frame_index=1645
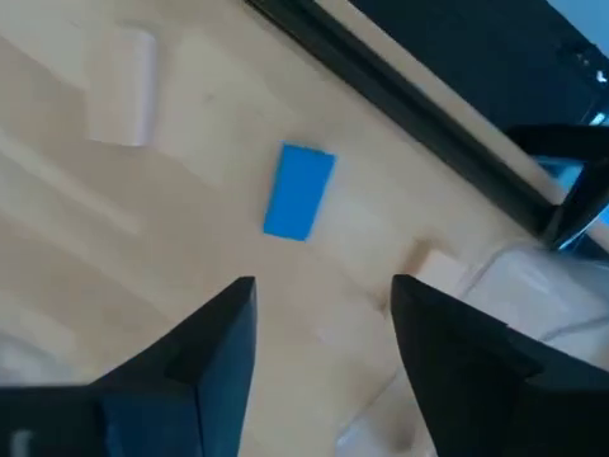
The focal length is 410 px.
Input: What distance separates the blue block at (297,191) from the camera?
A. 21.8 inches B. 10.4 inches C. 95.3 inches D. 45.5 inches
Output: B.
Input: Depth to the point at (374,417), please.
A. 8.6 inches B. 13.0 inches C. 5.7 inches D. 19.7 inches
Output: B.
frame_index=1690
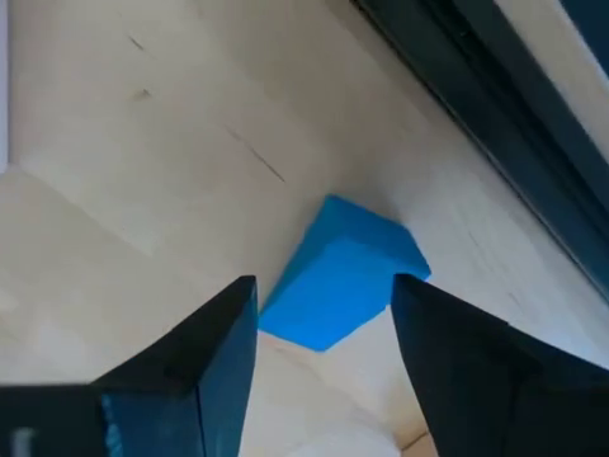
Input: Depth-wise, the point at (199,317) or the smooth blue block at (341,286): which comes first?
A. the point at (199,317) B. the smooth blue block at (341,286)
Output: A.
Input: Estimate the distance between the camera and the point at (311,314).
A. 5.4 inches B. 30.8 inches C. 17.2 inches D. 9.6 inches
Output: A.
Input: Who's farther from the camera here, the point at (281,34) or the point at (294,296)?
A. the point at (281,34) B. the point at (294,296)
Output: B.
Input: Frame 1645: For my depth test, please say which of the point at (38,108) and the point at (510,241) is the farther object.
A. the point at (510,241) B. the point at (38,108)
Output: A.
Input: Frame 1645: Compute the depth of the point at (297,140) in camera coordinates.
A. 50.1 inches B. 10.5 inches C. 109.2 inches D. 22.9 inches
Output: B.
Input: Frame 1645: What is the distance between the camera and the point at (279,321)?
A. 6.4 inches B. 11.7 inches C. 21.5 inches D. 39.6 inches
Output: B.
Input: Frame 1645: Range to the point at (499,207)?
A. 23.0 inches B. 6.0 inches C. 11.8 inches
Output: C.
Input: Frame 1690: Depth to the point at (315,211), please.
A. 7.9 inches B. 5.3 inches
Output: B.
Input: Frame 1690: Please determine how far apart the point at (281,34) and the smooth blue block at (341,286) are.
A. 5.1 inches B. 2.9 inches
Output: B.
